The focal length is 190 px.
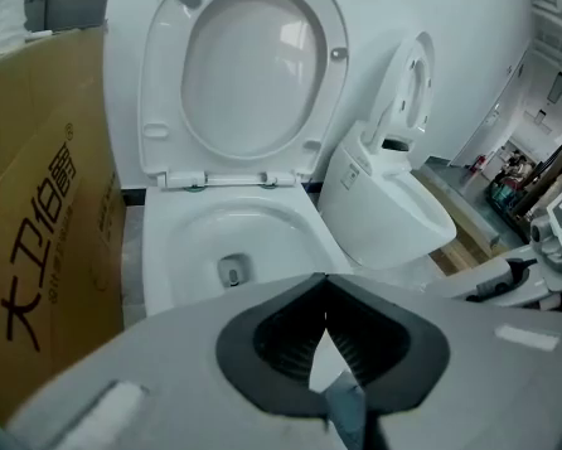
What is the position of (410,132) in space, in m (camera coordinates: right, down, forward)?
(0.552, -0.386, 0.631)

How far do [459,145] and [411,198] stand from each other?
6.093ft

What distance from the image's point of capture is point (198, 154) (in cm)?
31.9

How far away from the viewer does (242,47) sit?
21.5 centimetres

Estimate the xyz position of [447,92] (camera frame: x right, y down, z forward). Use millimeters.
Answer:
(1138, -887, 784)

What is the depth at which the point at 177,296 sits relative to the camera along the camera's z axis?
0.278 m

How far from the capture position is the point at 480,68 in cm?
64.5

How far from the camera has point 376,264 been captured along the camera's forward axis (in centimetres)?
80.6

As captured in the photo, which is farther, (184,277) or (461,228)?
(461,228)

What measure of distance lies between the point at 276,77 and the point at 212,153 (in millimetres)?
176

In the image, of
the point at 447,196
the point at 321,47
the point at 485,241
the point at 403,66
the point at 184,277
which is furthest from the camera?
the point at 447,196

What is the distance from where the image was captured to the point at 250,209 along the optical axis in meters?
0.450

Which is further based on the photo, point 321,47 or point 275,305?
point 321,47

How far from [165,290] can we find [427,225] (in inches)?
28.69

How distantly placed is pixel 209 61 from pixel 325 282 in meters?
0.322

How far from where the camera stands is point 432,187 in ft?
4.358

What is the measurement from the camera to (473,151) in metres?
1.957

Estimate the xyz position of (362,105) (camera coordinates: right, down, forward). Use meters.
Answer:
(0.352, -0.533, 0.685)

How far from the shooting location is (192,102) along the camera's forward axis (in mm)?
253

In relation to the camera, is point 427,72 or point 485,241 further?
point 485,241

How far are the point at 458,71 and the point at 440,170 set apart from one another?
1199 millimetres

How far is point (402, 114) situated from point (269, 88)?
1.817 feet

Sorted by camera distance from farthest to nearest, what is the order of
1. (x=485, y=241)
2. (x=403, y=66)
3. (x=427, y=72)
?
(x=485, y=241) → (x=427, y=72) → (x=403, y=66)
